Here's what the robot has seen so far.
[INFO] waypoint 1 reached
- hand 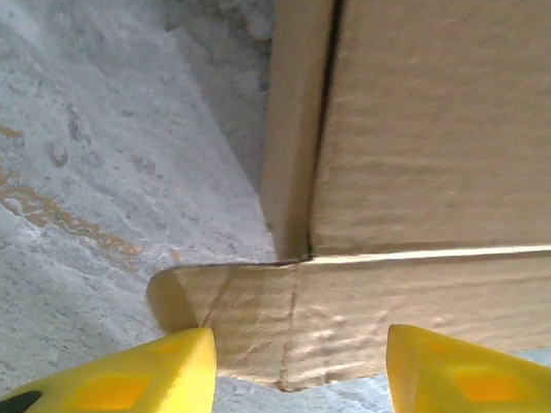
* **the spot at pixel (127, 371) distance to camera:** 7.3 centimeters
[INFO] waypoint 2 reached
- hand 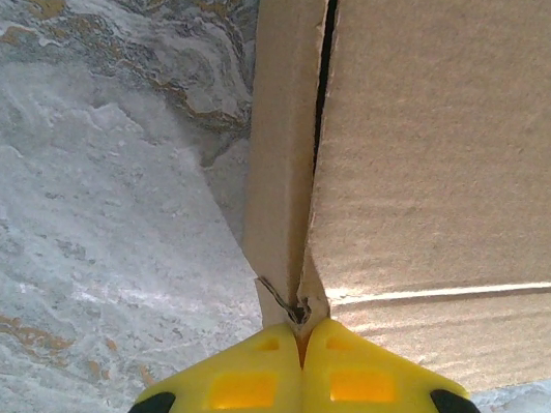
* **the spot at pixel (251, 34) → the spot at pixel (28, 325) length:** 10.1 centimeters
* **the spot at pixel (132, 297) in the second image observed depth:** 12.3 centimeters
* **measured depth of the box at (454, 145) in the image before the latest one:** 9.1 centimeters
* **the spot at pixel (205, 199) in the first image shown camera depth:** 13.4 centimeters
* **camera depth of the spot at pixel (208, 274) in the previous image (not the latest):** 9.2 centimeters
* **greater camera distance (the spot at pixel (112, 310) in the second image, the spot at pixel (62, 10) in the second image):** The spot at pixel (112, 310) in the second image
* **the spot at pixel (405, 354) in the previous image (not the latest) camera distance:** 7.8 centimeters
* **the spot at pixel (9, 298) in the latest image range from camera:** 11.3 centimeters
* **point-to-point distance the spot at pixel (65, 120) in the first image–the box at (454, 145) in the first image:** 10.4 centimeters
